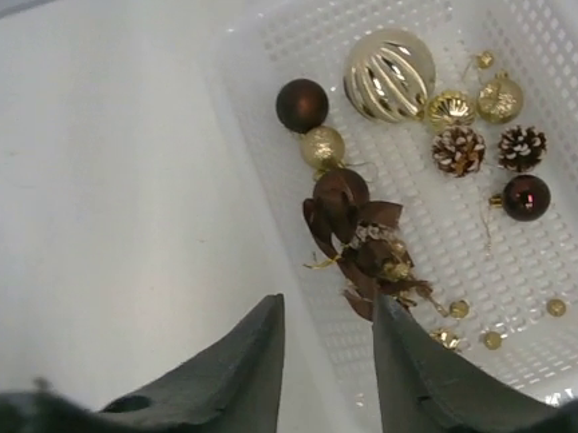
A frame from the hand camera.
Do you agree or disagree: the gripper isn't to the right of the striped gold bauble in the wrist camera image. Agree
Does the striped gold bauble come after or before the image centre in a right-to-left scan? Before
